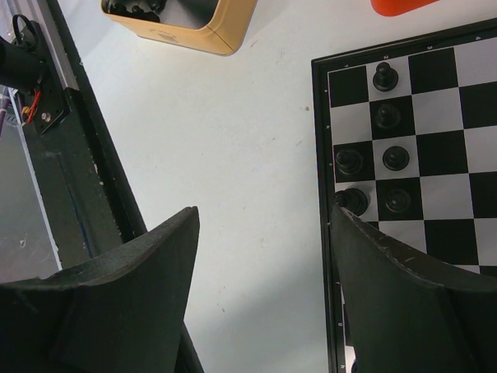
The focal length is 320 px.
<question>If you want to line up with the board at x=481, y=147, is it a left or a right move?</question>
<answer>right</answer>
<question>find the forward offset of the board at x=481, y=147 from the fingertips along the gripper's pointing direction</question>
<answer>93 mm</answer>
